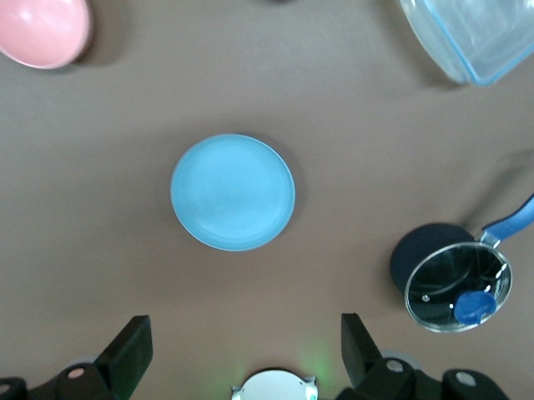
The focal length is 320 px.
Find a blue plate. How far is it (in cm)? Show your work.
Location: (232, 187)
Endpoints: (171, 192), (294, 192)
Apparent size = 294 − 171 = 123 px
Actual size ≈ 20.4 cm
Distance from the camera = focal length × actual size ÷ apparent size = 320 × 20.4 ÷ 123 = 53.1 cm
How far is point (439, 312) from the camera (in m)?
0.55
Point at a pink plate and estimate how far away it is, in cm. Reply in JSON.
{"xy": [45, 33], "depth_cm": 44.7}
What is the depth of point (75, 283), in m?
0.60
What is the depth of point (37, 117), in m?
0.50
